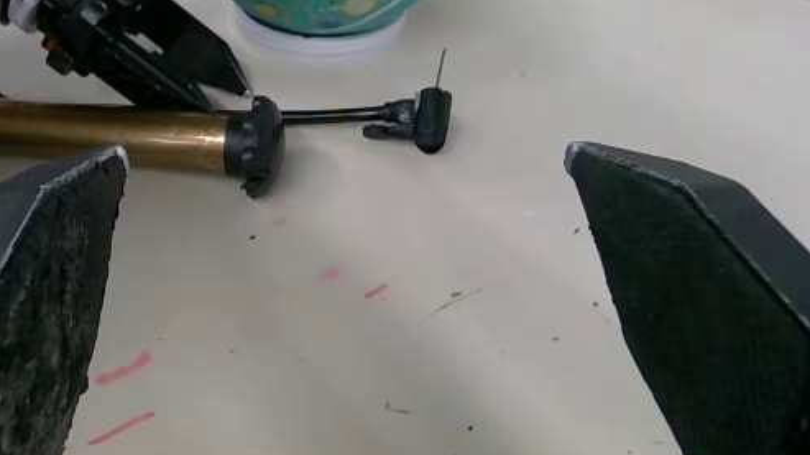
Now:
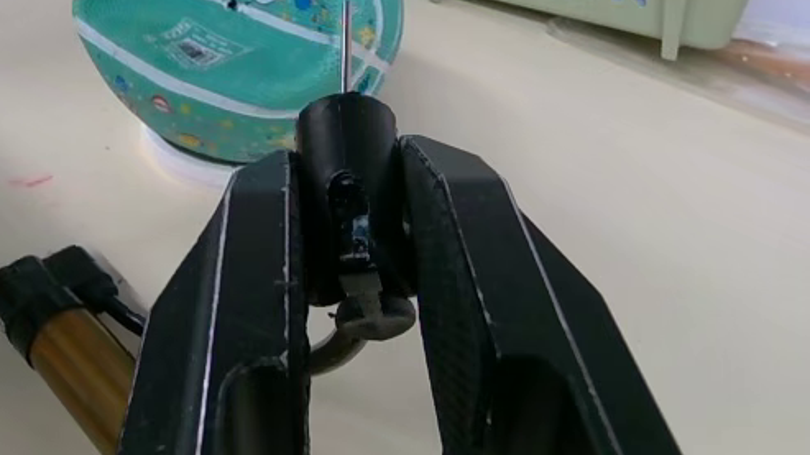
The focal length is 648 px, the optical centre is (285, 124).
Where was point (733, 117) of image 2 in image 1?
out of view
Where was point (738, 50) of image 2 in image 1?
out of view
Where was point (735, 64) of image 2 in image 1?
out of view
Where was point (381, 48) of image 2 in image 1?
out of view
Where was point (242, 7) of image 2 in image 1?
out of view
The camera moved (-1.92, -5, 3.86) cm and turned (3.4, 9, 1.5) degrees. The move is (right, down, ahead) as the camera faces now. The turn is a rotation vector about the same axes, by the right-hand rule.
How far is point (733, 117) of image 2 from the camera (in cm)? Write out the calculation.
Match in image 1: out of view, so can't triangulate
Depth ≈ 44.3 cm
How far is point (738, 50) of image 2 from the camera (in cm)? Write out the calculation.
Match in image 1: out of view, so can't triangulate
Depth ≈ 49.9 cm
